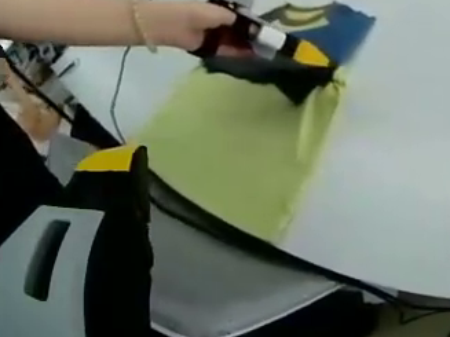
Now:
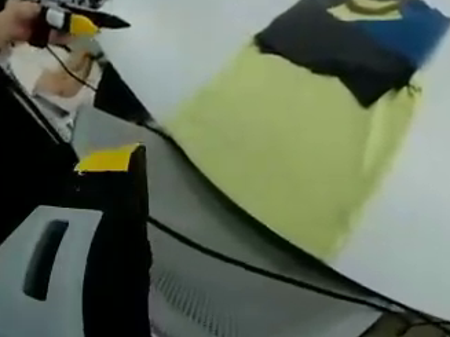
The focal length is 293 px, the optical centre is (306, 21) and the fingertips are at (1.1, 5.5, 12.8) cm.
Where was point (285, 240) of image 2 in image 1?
[236, 227]
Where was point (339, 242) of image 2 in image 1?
[282, 225]
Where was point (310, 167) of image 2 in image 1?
[252, 163]
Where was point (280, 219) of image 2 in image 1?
[231, 211]
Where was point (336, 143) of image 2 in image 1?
[274, 140]
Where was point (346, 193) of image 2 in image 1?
[285, 182]
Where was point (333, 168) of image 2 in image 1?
[272, 161]
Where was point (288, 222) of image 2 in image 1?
[238, 212]
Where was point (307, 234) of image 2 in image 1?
[254, 221]
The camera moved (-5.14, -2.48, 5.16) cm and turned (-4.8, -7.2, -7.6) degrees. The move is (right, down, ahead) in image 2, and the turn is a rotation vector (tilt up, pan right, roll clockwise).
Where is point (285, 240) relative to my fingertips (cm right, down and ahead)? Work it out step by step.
Same point in image 1: (236, 227)
Lens distortion: too large to triangulate
Depth ≈ 24.7 cm
Right of the camera ≈ -2.2 cm
Down from the camera ≈ 23.3 cm
From the fingertips = (right, down, depth) − fingertips = (-2.2, 23.3, 24.7) − (1.1, 5.5, 12.8) = (-3.3, 17.8, 11.9) cm
Between the fingers? no
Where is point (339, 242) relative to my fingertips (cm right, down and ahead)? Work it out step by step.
Same point in image 1: (282, 225)
Lens distortion: too large to triangulate
Depth ≈ 22.8 cm
Right of the camera ≈ 3.3 cm
Down from the camera ≈ 21.9 cm
From the fingertips = (right, down, depth) − fingertips = (3.3, 21.9, 22.8) − (1.1, 5.5, 12.8) = (2.2, 16.4, 10.0) cm
Between the fingers? no
